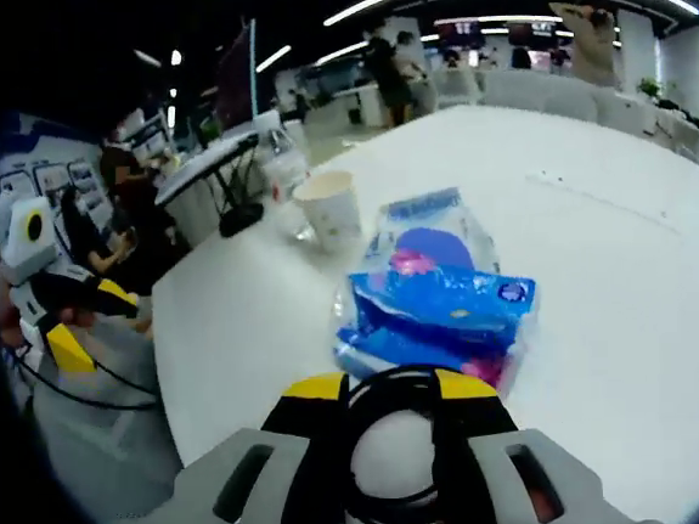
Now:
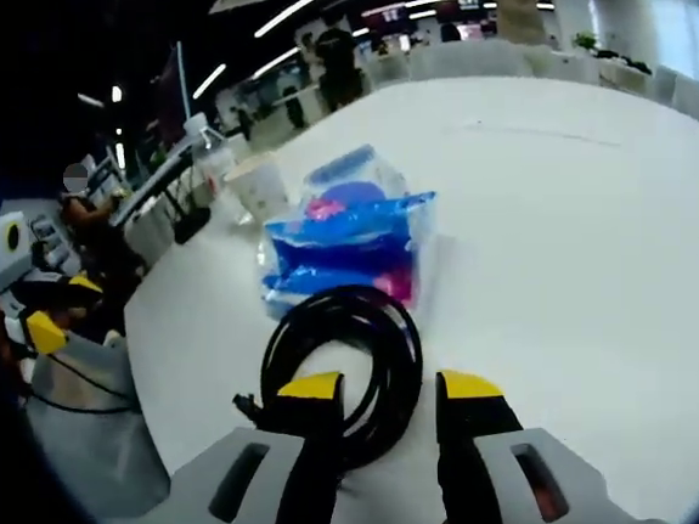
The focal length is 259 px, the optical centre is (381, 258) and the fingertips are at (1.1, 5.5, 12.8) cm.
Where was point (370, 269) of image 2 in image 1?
[460, 352]
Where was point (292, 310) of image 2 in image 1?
[372, 376]
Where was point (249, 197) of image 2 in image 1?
[321, 223]
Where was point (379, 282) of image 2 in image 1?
[468, 367]
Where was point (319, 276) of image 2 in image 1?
[404, 346]
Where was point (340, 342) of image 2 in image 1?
[414, 412]
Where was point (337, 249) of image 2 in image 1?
[434, 329]
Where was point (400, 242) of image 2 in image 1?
[503, 343]
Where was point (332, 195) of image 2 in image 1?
[414, 241]
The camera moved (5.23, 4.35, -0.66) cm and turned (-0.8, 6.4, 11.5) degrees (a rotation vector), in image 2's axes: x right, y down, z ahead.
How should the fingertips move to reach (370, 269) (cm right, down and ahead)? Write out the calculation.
Match in image 1: (460, 352)
Lens distortion: too large to triangulate
Estimated depth ~ 16.8 cm
Right of the camera = (x - centre x) * depth / focal length = (370 - 381) * 16.8 / 259 = -0.7 cm
Down from the camera = (y - centre y) * depth / focal length = (269 - 258) * 16.8 / 259 = 0.7 cm
Offset = (right, down, depth) - fingertips = (-0.7, 0.7, 16.8) - (1.1, 5.5, 12.8) = (-1.8, -4.8, 4.0) cm
Between the fingers? no
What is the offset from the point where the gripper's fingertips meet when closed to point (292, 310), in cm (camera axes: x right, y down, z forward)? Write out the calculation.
Match in image 1: (372, 376)
Lens distortion: too large to triangulate
Estimated depth ~ 16.2 cm
Right of the camera ~ -5.9 cm
Down from the camera ~ 3.5 cm
Offset = (right, down, depth) - fingertips = (-5.9, 3.5, 16.2) - (1.1, 5.5, 12.8) = (-7.0, -2.0, 3.4) cm
Between the fingers? no
